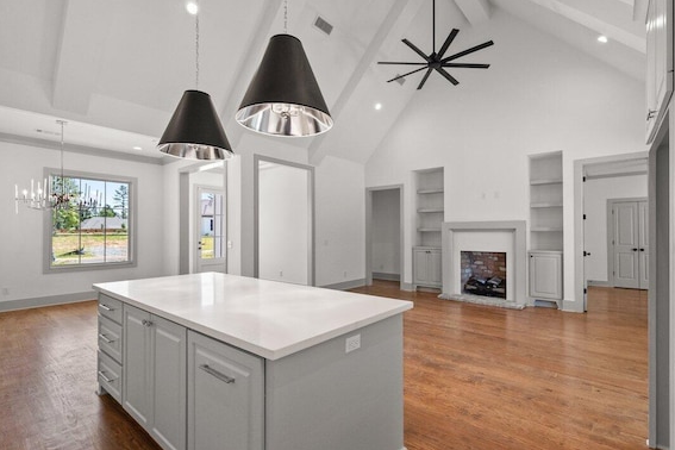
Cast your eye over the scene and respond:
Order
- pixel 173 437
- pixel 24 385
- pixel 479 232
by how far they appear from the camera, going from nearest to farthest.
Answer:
pixel 173 437 < pixel 24 385 < pixel 479 232

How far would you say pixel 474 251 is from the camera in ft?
20.1

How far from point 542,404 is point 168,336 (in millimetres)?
2538

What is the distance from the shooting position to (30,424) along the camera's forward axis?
233 centimetres

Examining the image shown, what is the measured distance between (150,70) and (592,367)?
5770 millimetres

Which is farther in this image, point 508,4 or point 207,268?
point 207,268

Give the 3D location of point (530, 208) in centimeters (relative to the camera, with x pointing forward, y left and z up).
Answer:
(565, -325, 27)

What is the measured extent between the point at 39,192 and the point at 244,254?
9.30 ft

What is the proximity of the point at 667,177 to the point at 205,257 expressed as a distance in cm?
766

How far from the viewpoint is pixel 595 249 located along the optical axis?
7329mm

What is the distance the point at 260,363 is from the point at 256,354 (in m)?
0.04

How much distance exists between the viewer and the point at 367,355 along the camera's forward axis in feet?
5.43

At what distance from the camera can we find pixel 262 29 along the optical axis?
4502 mm

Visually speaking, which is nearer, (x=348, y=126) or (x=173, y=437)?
(x=173, y=437)

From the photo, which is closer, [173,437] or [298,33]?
[173,437]

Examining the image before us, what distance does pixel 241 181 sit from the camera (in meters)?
5.51

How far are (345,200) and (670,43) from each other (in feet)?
20.5

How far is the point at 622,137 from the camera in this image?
471cm

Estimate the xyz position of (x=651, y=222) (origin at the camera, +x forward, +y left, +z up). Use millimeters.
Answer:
(1916, -1818, 17)

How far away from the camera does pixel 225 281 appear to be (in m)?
2.82

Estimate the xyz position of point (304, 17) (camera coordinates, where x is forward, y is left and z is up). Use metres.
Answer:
(4.75, 0.45, 2.84)

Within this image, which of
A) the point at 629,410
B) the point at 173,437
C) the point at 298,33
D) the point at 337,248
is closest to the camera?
the point at 173,437

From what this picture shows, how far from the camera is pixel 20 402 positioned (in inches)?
103
